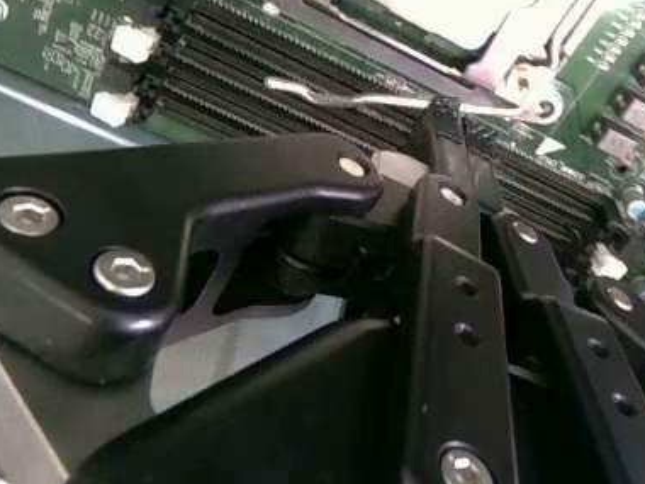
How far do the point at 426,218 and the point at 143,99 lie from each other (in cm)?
10.7

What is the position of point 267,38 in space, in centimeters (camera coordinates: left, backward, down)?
(1.5, -17.9, -5.5)

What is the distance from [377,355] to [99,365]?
1.23 inches

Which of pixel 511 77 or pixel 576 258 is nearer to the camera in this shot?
pixel 511 77

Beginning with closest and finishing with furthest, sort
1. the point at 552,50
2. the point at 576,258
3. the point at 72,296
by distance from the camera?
the point at 72,296 → the point at 552,50 → the point at 576,258

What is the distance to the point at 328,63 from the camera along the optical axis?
0.597 ft

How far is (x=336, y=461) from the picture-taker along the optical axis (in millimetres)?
68

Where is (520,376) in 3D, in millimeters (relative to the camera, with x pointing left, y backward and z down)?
(-27, -90, 18)

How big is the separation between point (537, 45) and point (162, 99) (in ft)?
0.339

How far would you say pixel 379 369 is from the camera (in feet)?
0.266

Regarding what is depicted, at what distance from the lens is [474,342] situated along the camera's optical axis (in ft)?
0.271

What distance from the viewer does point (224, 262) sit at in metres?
0.099

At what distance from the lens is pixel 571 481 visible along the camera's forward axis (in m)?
0.076

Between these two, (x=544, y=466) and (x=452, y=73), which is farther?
(x=452, y=73)

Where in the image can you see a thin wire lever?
(364,101)

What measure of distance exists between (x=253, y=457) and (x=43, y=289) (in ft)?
0.088

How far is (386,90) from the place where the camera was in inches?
7.30

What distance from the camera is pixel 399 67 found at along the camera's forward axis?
180mm
